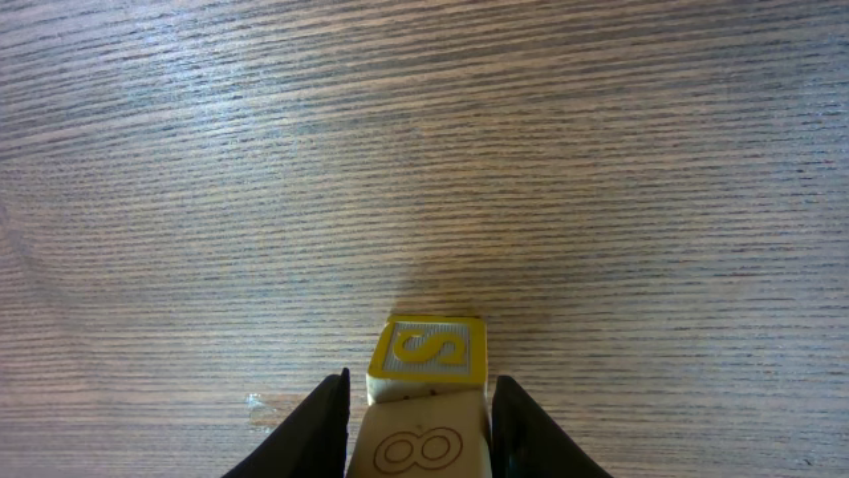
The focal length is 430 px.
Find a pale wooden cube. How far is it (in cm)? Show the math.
Position in the image: (422, 440)
Edges: (360, 434), (488, 434)
Apparent span = 488 - 360 = 128 px
Real span ≈ 2.8 cm
Depth = focal length × real span / apparent span = 430 × 2.8 / 128 = 9.4 cm
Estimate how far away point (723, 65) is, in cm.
9.9
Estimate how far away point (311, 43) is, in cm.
10.8
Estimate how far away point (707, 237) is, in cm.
11.4
